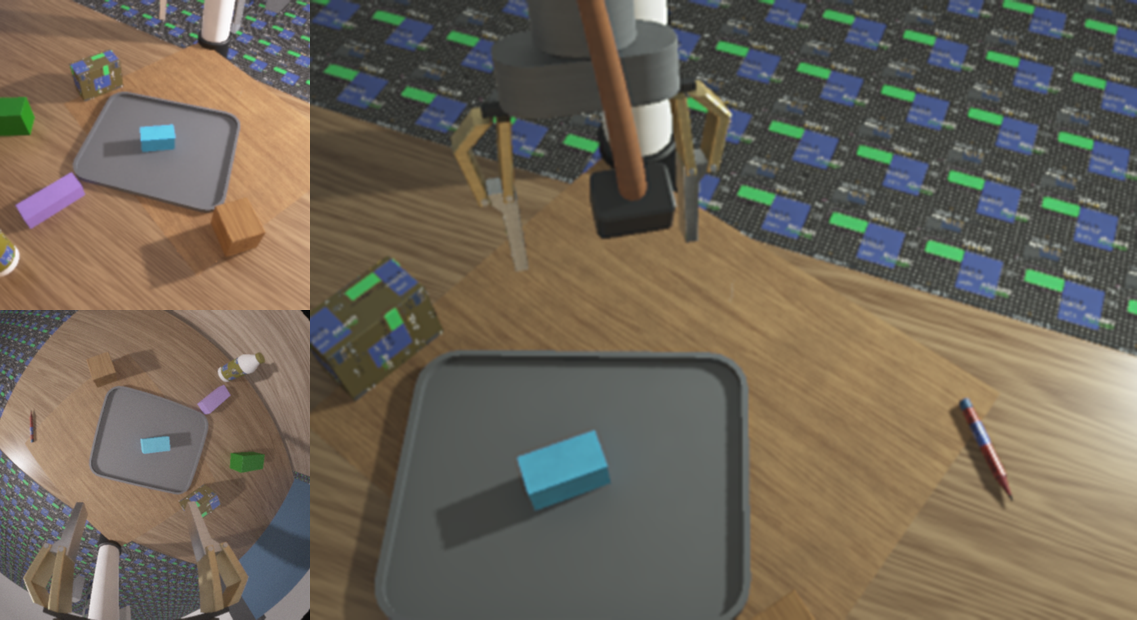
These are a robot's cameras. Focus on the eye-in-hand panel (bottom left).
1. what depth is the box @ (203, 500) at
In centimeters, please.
About 38.5 centimeters.
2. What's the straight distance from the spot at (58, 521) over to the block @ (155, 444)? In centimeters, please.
About 144.7 centimeters.
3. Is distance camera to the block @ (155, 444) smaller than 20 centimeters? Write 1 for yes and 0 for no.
0
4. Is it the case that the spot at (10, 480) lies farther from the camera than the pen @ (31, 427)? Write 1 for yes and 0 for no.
1
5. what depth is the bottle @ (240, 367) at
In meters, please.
About 0.278 meters.
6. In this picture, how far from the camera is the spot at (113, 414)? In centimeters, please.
About 34.3 centimeters.
